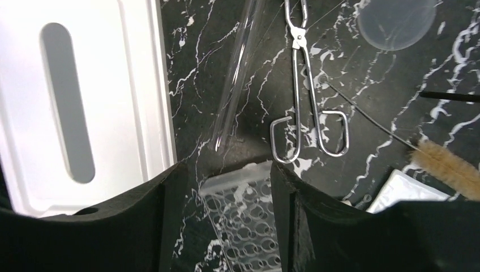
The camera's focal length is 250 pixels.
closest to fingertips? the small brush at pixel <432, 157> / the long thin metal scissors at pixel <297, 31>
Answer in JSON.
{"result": "long thin metal scissors"}
